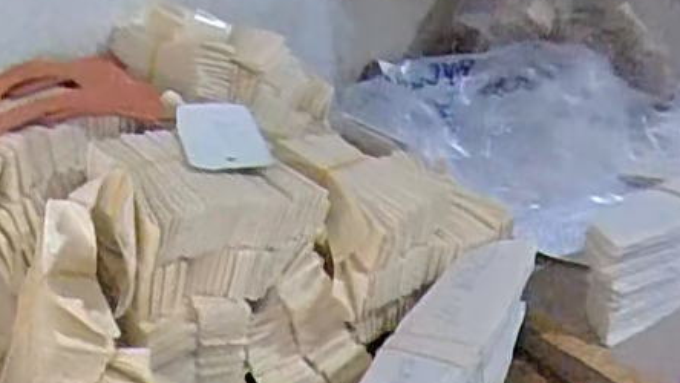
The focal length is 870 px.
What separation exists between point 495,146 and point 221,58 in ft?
0.889

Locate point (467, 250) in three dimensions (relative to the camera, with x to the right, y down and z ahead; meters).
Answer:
(0.083, 0.038, 0.566)

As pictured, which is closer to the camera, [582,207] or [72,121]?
[72,121]

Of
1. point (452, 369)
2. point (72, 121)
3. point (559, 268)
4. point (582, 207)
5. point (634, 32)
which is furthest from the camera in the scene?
point (634, 32)

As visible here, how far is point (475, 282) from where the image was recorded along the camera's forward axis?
541 millimetres

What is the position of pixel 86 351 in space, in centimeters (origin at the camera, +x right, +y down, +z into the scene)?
(-13.3, 8.4, 45.4)

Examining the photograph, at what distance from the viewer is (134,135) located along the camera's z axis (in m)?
0.547

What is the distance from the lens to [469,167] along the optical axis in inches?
29.85

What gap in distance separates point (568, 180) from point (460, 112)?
0.370 ft

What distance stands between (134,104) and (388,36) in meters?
0.623

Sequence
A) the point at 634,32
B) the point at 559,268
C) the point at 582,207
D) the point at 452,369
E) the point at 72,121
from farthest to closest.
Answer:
the point at 634,32, the point at 582,207, the point at 559,268, the point at 72,121, the point at 452,369

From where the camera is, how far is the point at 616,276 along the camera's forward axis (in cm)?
55.7

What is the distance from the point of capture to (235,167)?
1.677ft

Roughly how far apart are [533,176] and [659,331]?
211mm

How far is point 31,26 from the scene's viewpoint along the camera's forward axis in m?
0.649

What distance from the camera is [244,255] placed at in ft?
1.629

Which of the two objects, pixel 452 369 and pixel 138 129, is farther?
pixel 138 129

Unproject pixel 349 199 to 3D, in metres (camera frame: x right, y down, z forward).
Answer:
(0.006, 0.005, 0.541)

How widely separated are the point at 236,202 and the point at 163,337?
86mm

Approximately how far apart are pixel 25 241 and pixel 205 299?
0.127 meters

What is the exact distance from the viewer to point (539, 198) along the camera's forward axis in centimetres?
74.9

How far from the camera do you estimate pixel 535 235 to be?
2.381 feet

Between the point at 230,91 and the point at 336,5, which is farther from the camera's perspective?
the point at 336,5
